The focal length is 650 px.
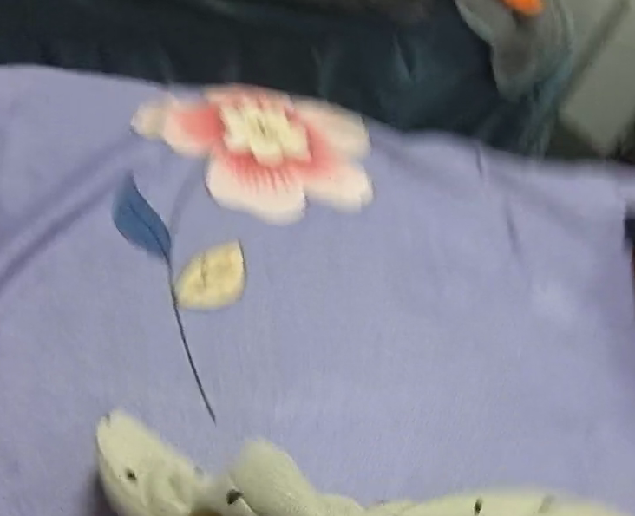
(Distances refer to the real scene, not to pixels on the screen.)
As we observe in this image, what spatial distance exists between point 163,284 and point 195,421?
7.5 centimetres

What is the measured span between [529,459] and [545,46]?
605mm

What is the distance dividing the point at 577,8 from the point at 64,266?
1.310m

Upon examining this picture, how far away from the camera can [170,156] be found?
0.373 m

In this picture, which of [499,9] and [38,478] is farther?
[499,9]

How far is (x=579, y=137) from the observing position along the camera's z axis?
1274mm

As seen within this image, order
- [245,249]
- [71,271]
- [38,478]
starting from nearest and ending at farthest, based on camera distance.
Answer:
[38,478]
[71,271]
[245,249]

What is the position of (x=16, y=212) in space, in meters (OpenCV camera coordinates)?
(-0.152, -0.028, 0.305)

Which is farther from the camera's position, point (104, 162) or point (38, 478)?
point (104, 162)

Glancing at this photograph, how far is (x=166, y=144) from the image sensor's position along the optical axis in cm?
38.0

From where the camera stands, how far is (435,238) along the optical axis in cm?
40.3

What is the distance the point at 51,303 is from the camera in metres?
0.271

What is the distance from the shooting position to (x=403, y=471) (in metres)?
0.268

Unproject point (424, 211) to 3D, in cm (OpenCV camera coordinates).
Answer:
(6.9, -3.1, 42.0)

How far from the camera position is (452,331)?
35.1 centimetres

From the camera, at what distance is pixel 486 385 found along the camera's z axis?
13.04 inches

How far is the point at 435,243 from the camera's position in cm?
40.0

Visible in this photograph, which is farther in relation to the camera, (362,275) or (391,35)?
(391,35)

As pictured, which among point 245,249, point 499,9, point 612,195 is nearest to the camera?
point 245,249

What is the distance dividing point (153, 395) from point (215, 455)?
3.6 cm

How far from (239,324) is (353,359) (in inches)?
2.26

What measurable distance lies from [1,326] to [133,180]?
4.87 inches

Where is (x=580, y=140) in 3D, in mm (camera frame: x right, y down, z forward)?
(539, -261, 1263)
